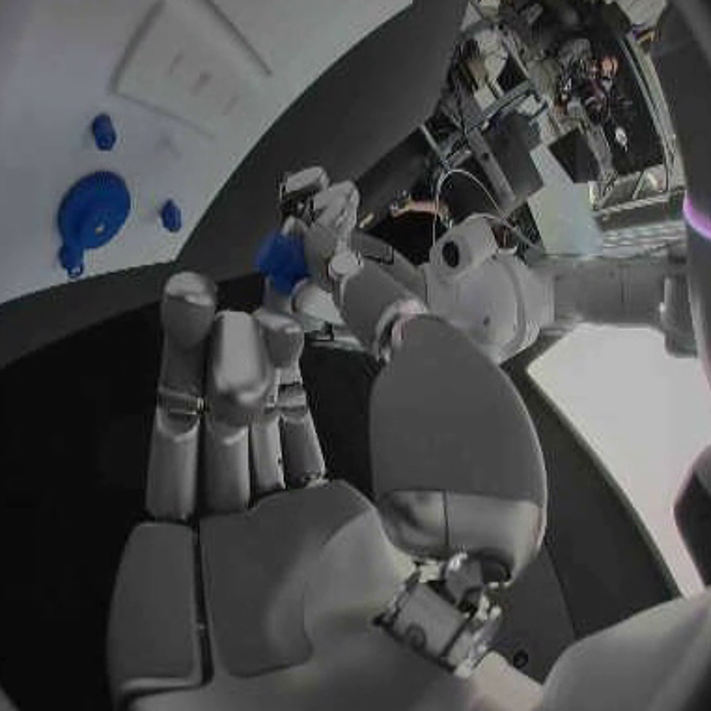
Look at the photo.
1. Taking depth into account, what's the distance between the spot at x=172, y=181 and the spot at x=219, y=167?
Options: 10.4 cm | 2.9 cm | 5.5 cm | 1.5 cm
5.5 cm
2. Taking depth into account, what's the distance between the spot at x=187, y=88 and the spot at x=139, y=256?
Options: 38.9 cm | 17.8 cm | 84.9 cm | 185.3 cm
17.8 cm
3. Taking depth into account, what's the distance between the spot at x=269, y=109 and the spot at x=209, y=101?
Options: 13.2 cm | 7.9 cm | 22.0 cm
7.9 cm
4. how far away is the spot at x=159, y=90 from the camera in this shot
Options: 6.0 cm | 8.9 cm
8.9 cm
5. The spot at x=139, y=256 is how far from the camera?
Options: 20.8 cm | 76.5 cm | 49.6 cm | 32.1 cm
20.8 cm
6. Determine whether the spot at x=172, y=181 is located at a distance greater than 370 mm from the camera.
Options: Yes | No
No
